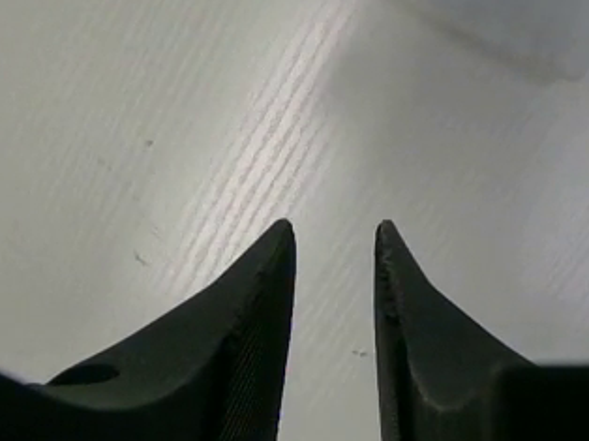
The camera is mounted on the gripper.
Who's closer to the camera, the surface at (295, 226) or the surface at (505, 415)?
The surface at (505, 415).

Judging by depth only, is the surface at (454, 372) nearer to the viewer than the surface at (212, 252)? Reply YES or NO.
YES.

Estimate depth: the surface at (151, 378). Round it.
0.08 m.

